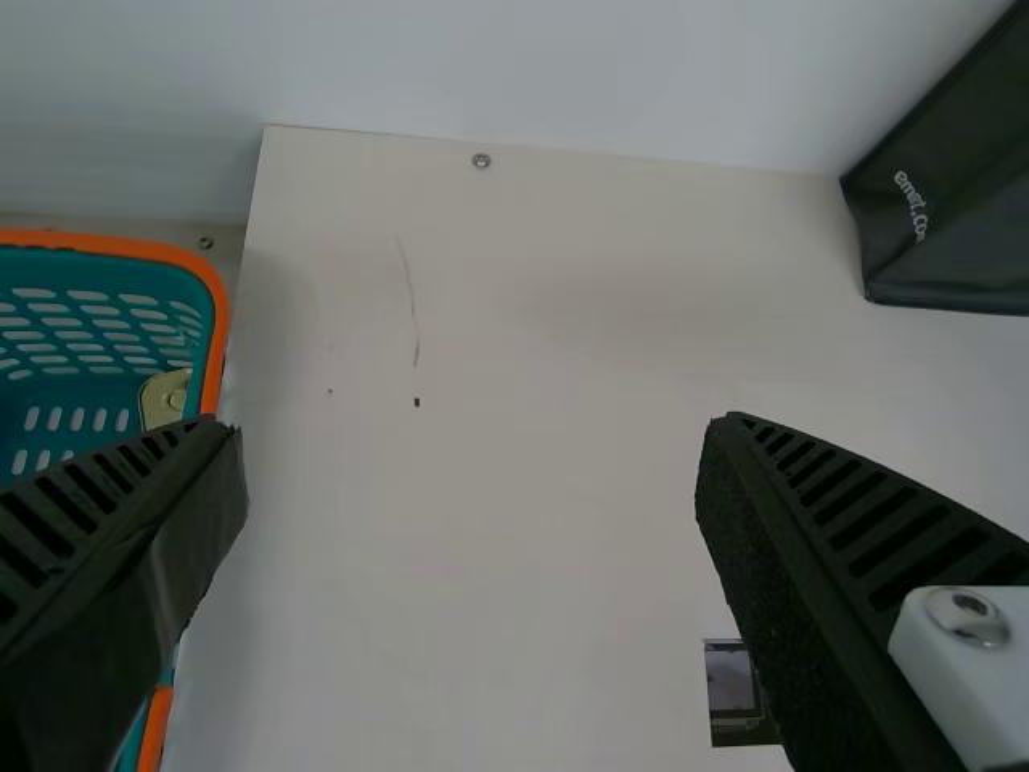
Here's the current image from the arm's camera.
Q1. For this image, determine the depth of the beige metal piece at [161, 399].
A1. around 0.497 metres

